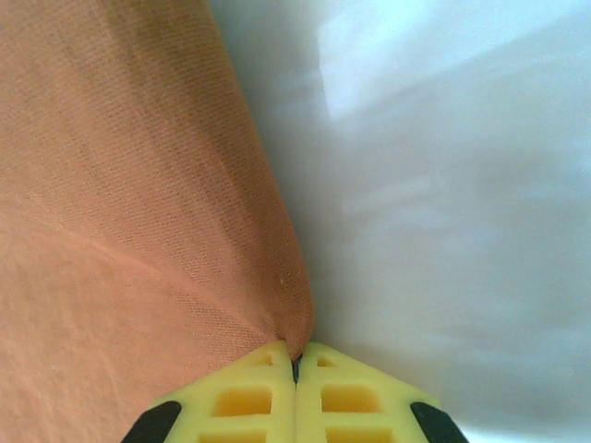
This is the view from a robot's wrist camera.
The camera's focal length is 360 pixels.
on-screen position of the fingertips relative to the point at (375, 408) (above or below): above
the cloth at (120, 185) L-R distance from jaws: left by 0.048 m
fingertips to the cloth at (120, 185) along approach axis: 0.025 m
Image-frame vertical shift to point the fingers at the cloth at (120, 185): up
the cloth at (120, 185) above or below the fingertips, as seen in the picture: above
